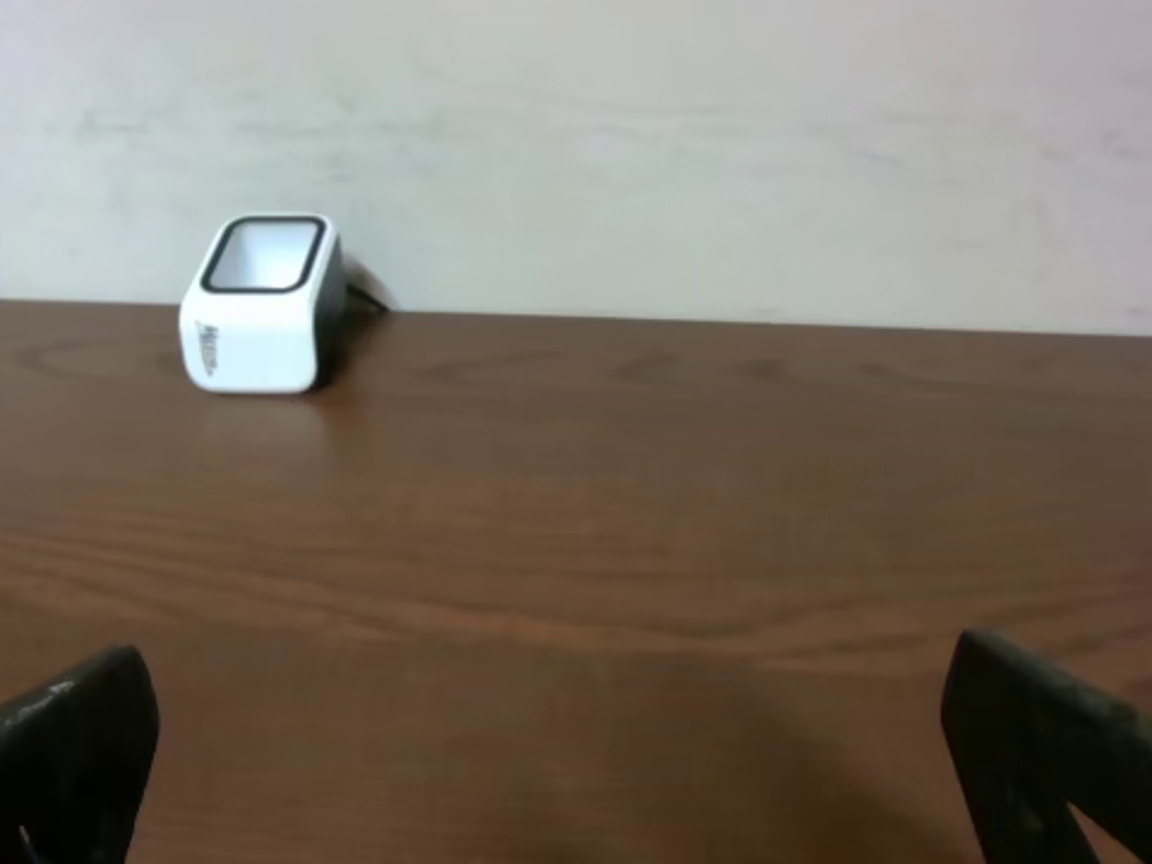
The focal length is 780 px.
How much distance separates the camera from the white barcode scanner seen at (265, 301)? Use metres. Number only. 0.482
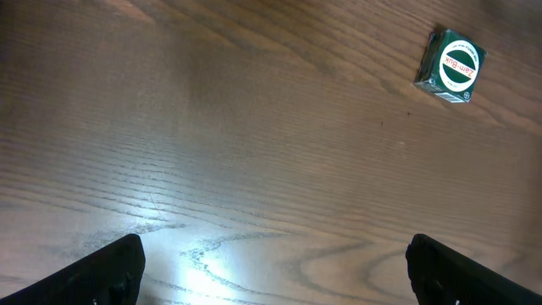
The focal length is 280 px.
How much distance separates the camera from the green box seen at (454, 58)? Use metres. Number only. 0.306
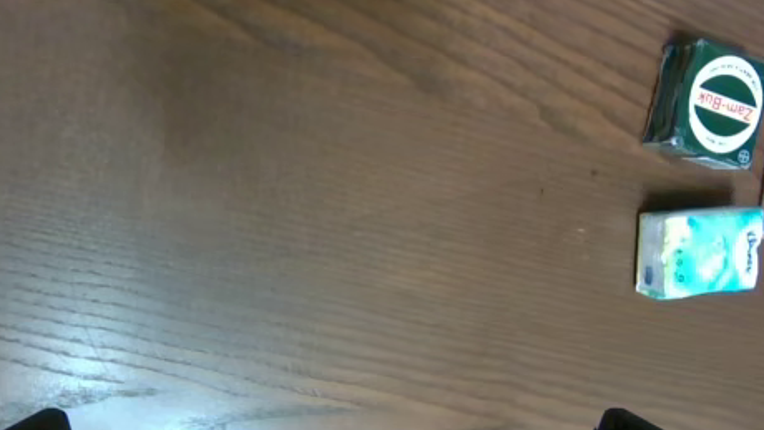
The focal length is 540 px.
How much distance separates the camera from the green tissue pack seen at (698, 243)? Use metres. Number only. 0.327
